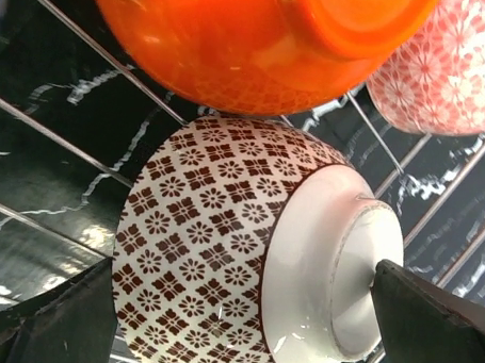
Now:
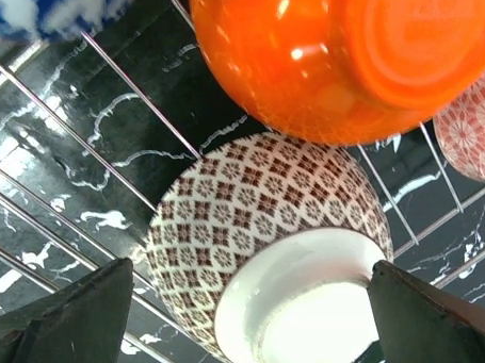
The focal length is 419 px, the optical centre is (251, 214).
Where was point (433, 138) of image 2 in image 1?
[364, 104]
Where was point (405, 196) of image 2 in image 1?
hidden
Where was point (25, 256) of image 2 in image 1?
out of view
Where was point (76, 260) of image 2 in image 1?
out of view
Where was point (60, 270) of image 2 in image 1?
out of view
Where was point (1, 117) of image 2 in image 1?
out of view
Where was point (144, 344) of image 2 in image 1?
out of view
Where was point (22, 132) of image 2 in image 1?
out of view
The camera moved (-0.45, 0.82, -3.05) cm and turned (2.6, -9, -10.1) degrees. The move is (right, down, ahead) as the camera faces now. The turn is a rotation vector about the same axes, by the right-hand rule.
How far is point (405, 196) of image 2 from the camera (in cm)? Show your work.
In image 1: hidden, so can't triangulate
Estimated depth ≈ 25.1 cm
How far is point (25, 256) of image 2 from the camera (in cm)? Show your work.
In image 1: out of view, so can't triangulate
Estimated depth ≈ 20.7 cm
